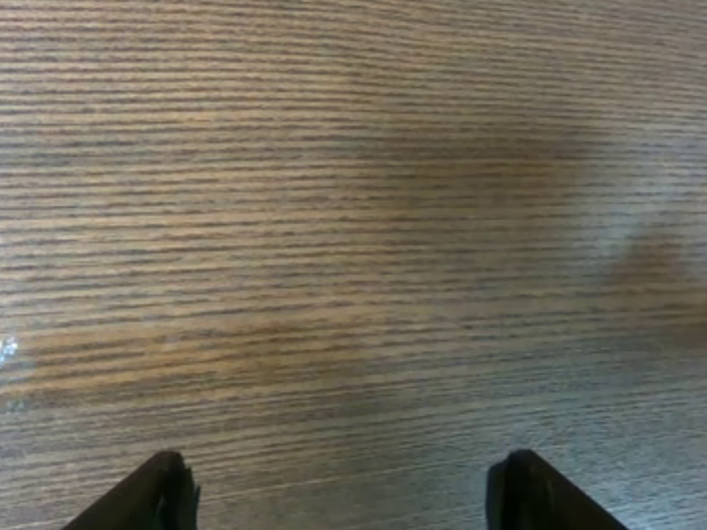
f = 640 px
Measured in 3D, the distance from the surface at (191,334) to the surface at (218,495) is 43 millimeters.
The surface at (598,338) lies at roughly 195 millimeters from the camera.
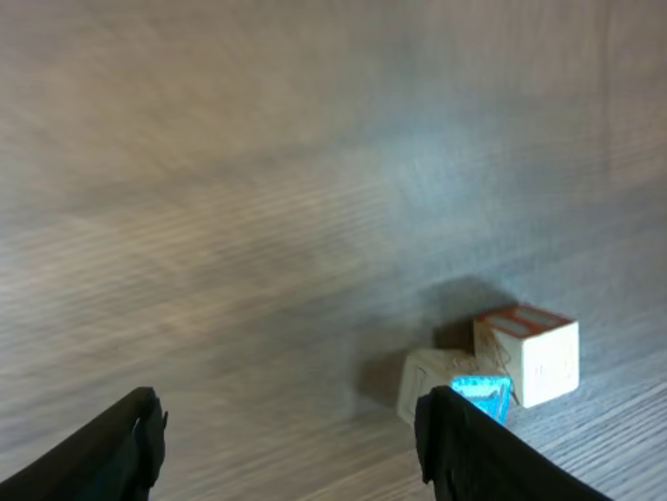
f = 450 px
Measured in 3D, the distance from the surface at (305,141) to the surface at (22,45) is 92 millimeters.
The surface at (305,141) lies at roughly 164 millimeters from the camera.
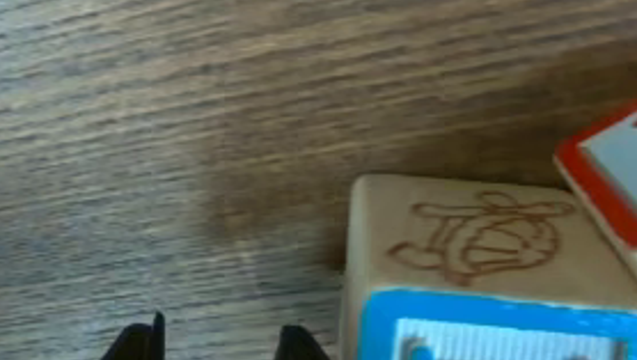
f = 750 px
Measured in 3D, the distance from the surface at (108,30) to the surface at (532,225) is 60 millimeters.
The surface at (124,205) lies at roughly 109 millimeters from the camera.
